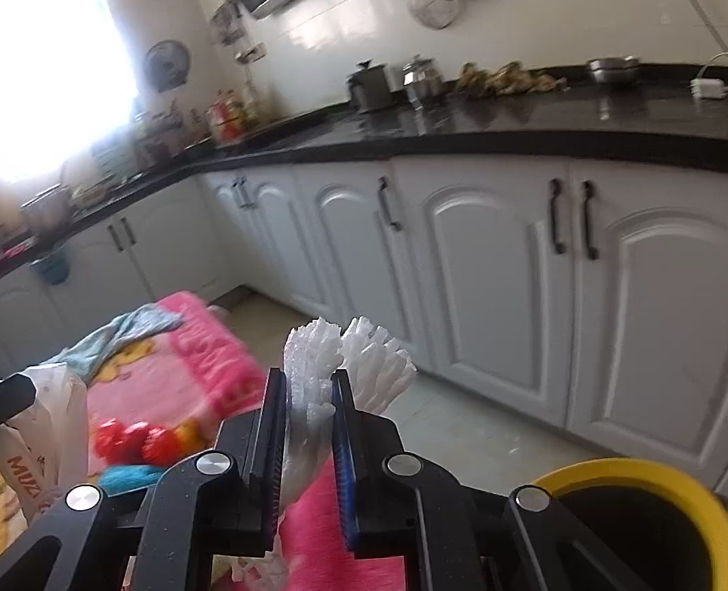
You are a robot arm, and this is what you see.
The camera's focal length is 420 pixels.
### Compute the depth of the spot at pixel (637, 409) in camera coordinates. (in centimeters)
65.2 centimeters.

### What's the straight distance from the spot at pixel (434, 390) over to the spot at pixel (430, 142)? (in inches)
29.2 inches.

